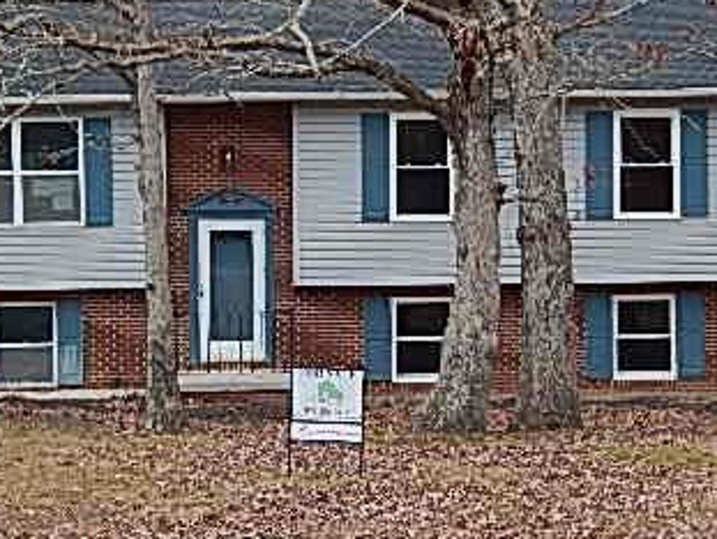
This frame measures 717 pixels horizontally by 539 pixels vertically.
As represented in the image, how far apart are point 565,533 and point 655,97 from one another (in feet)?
42.8

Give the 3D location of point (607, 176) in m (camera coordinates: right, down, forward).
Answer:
(3.19, -1.20, 26.06)

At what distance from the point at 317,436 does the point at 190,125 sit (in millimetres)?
10847

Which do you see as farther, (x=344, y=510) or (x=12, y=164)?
(x=12, y=164)

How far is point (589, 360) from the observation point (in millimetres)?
26324

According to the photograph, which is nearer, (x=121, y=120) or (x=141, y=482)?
(x=141, y=482)

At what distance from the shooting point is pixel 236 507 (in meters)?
15.0

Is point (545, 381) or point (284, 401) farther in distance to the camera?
point (284, 401)

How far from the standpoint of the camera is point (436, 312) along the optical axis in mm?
26479

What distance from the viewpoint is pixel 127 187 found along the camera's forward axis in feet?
84.8

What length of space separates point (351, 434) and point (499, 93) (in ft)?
35.7

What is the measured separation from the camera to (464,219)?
20266 mm

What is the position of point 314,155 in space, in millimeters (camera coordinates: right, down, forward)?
(-559, -1455, 25879)

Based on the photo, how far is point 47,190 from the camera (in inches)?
1022

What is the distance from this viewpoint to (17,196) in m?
25.9

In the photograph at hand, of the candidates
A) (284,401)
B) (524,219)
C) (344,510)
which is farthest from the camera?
(284,401)

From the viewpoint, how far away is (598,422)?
2247 cm

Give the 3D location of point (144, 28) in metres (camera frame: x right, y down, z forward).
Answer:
(-2.08, -2.34, 19.71)

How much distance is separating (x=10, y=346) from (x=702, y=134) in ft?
30.5

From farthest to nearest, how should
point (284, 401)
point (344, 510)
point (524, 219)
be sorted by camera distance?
point (284, 401), point (524, 219), point (344, 510)

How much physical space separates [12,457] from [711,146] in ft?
35.8

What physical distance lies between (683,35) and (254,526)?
569 inches

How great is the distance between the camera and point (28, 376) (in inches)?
1031
